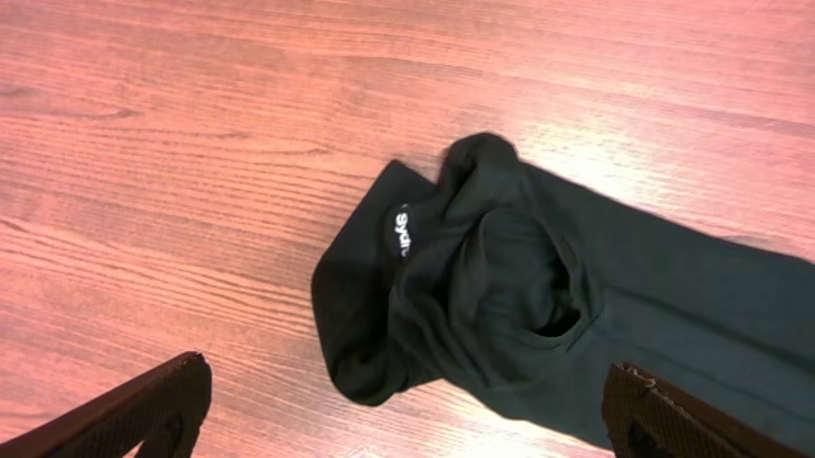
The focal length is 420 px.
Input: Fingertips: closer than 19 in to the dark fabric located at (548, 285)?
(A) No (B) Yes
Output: B
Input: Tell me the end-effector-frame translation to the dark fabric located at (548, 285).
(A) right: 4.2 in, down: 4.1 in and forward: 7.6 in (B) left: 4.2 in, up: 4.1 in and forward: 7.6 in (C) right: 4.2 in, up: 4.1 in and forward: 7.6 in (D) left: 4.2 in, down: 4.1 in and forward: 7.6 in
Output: A
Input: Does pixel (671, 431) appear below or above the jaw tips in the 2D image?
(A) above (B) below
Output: B
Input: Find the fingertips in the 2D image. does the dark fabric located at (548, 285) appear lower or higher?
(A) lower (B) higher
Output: B
